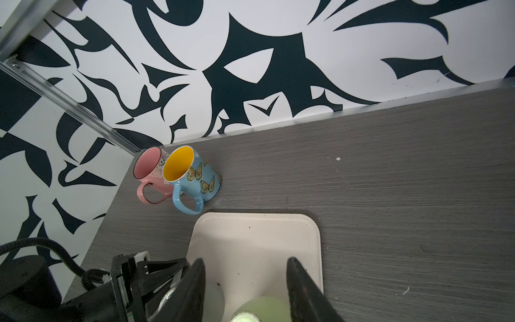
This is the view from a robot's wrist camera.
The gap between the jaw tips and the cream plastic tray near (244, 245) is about 281 millimeters.
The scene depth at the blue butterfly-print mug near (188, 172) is 365 millimeters.
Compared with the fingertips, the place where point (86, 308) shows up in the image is lower.
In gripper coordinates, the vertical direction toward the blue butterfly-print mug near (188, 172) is down.
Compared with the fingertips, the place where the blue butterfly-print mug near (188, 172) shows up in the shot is higher.
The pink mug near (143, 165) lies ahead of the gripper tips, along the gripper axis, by 336 millimeters.
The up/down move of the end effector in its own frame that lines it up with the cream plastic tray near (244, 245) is 208 millimeters down.
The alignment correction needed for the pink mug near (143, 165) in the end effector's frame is 264 millimeters left and 121 millimeters down.
